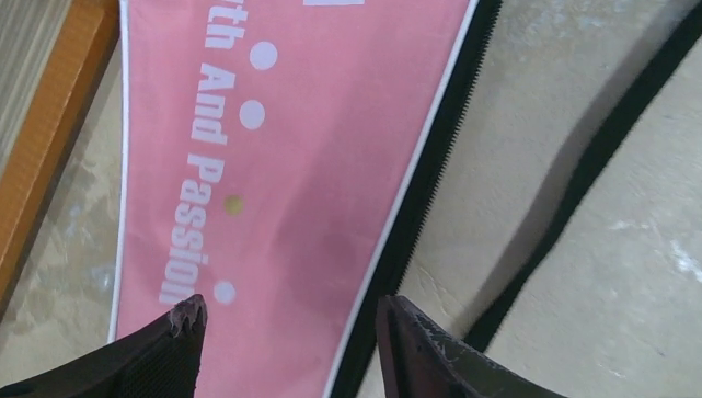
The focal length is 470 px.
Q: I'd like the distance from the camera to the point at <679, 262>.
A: About 7 inches from the camera.
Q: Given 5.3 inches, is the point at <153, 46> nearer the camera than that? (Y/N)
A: N
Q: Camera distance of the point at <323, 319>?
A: Roughly 7 inches from the viewpoint.
